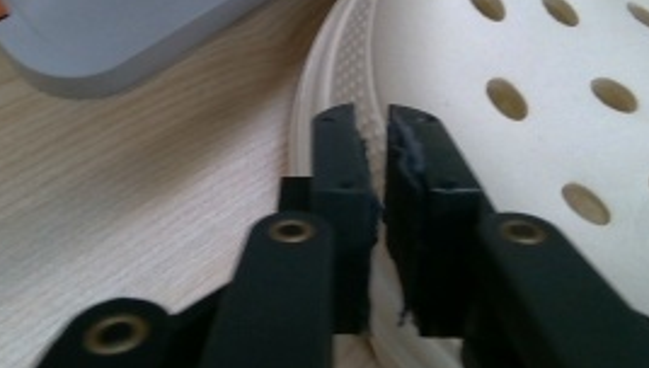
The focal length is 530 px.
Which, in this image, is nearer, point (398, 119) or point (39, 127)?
point (398, 119)

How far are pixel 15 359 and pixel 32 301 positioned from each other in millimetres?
13

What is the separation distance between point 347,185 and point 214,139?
0.086 metres

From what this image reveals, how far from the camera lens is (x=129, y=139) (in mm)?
149

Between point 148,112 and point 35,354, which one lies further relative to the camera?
point 148,112

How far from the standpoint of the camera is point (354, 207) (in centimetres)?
7.6

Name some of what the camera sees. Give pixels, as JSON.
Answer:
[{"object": "clog", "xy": [592, 95]}]

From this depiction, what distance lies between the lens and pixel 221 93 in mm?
160

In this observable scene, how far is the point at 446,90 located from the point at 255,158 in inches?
2.60

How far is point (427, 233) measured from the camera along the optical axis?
0.252 feet

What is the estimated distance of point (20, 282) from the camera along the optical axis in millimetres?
131

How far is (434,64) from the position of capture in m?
0.110

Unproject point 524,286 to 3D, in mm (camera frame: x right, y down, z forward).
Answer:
(23, 12, 61)

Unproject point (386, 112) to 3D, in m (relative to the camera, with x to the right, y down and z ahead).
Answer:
(0.013, -0.015, 0.106)

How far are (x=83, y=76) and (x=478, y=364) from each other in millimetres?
123

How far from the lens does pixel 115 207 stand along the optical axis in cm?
14.2

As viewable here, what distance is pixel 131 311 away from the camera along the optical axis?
0.205 ft

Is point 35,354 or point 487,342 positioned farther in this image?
point 35,354
